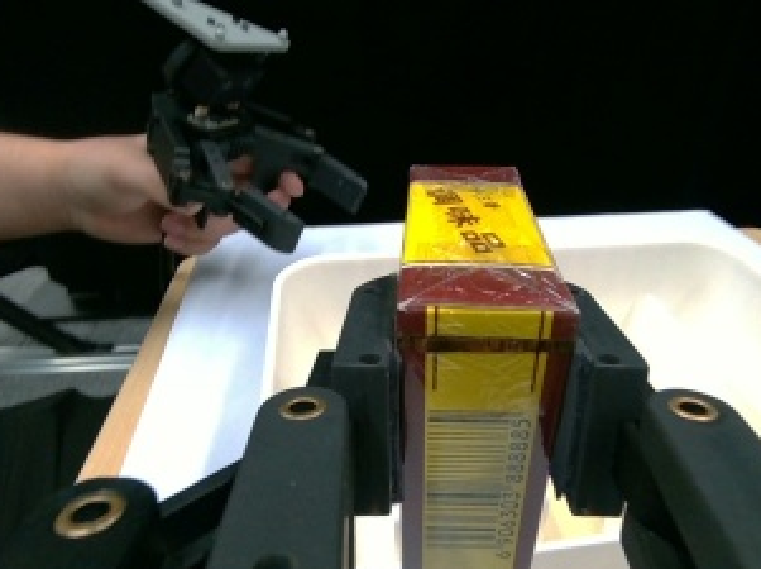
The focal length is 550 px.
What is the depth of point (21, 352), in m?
1.303
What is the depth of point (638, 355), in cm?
8.0
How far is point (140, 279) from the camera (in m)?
1.404
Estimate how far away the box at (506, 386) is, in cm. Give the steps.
Real size ≈ 2.4 cm
Endpoints: (405, 386), (562, 386)
Apparent size = 562 - 405 = 157 px
Depth = focal length × real size / apparent size = 550 × 2.4 / 157 = 8.4 cm
